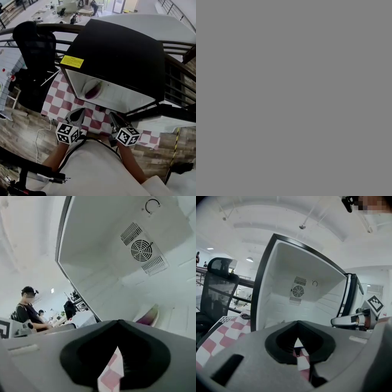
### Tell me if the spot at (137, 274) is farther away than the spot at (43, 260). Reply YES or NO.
NO.

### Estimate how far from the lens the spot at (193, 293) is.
20.9 cm.

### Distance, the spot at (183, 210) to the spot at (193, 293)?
28.0 cm.

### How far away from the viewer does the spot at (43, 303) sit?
398.9 cm.

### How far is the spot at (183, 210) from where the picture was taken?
10.2 cm.

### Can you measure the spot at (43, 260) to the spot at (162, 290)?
455.9 cm.

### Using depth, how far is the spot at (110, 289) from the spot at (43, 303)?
438.8 cm.

